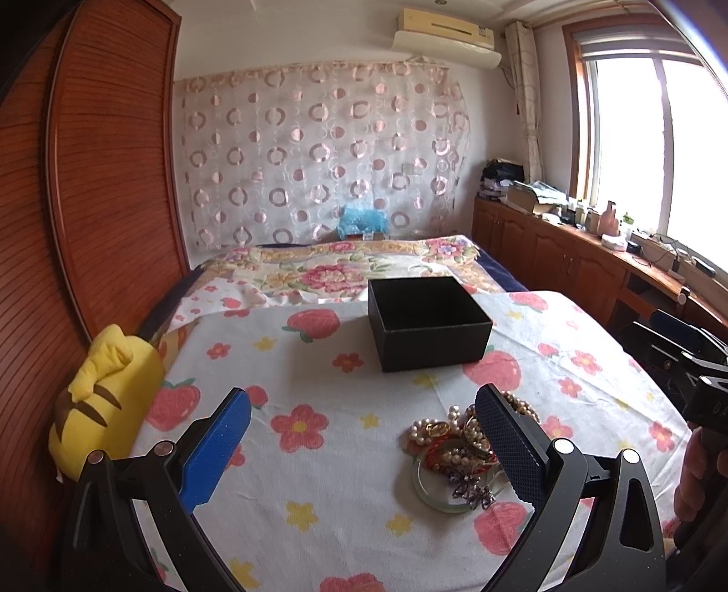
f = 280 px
Q1. distance camera the spot at <519, 175>
A1. 1.80 m.

Q2. the depth at the spot at <511, 367>?
A2. 0.31 m.

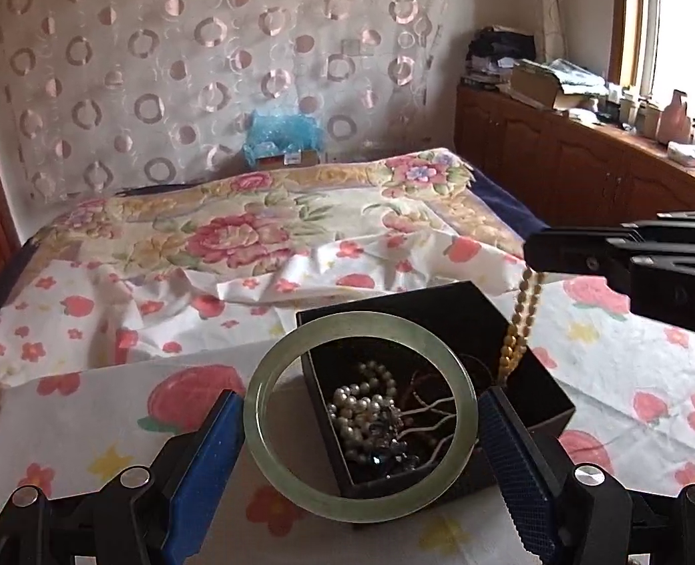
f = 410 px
Q3. distance camera the spot at <553, 244>
A3. 0.16 m.

Q4. the depth at the spot at <39, 137>?
A4. 1.50 m.

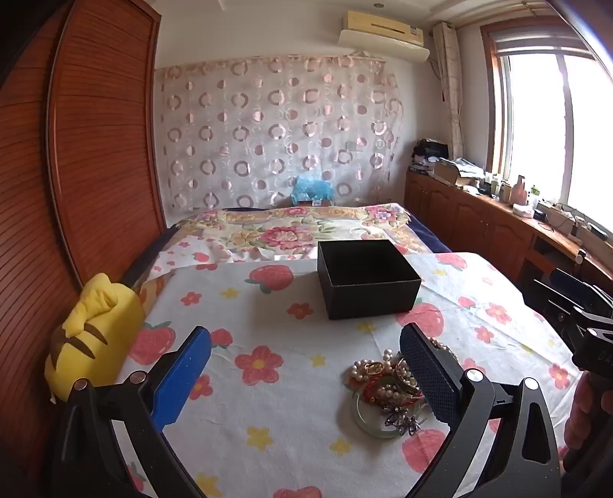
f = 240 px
Q5. distance camera the spot at <355, 390>
A5. 0.22 m.

Q6. the depth at the spot at <191, 124>?
A6. 1.68 m.

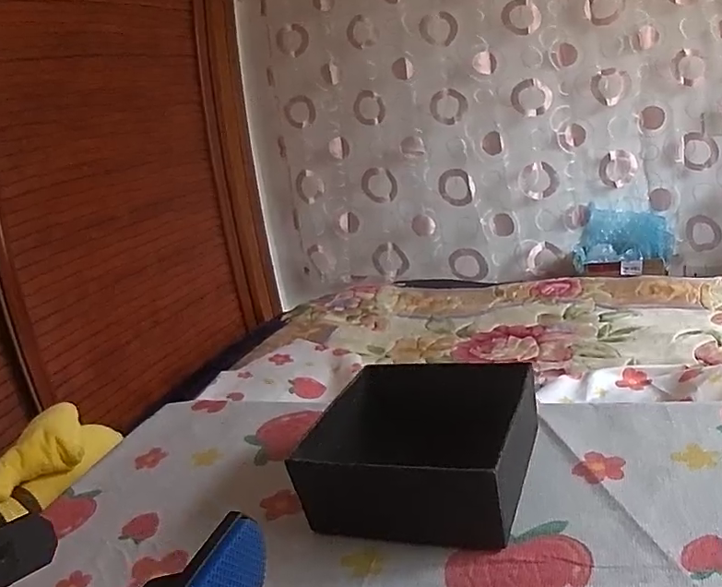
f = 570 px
Q7. distance camera the spot at <116, 197>
A7. 1.14 m.

Q8. the depth at the spot at <251, 557>?
A8. 0.11 m.

